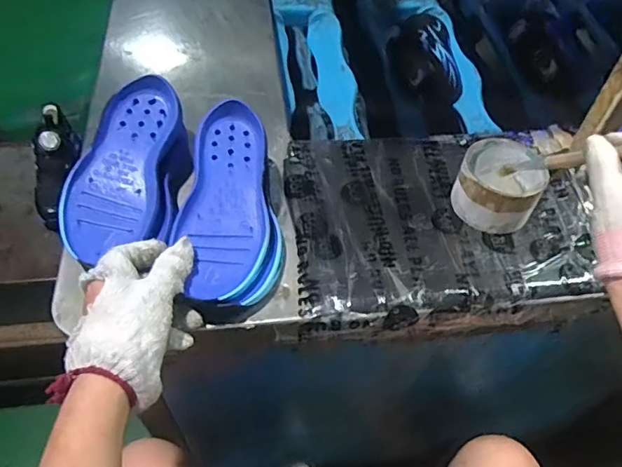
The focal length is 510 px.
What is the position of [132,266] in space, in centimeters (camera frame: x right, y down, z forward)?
(-14.9, 2.7, 42.5)

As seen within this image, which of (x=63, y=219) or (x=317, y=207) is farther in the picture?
(x=317, y=207)

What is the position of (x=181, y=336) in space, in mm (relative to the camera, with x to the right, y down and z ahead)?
(-106, 85, 419)

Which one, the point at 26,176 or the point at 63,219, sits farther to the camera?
the point at 26,176

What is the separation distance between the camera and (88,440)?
0.33 meters

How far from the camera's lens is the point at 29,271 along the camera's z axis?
2.626 ft

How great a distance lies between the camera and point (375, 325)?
478 millimetres

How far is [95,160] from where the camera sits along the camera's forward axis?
0.50 m

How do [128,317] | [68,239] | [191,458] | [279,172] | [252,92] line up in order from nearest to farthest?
[128,317]
[68,239]
[279,172]
[252,92]
[191,458]

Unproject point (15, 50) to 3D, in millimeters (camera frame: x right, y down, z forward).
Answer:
(-962, -593, 1665)

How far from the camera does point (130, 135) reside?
516 mm

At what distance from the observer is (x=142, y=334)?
371mm

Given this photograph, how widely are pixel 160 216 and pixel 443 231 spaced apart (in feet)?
0.93

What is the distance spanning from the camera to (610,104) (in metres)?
0.49

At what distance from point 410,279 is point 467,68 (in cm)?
43.3

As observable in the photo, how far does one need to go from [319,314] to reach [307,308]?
0.01 meters

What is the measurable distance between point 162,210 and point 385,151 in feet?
0.85

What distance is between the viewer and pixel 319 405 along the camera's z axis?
0.87 m

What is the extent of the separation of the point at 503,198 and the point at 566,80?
0.38 m

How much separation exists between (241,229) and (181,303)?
0.09 meters

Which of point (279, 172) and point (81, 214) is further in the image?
point (279, 172)

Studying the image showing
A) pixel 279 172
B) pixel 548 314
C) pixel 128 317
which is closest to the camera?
pixel 128 317

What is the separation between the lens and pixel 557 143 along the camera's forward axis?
62.0 cm
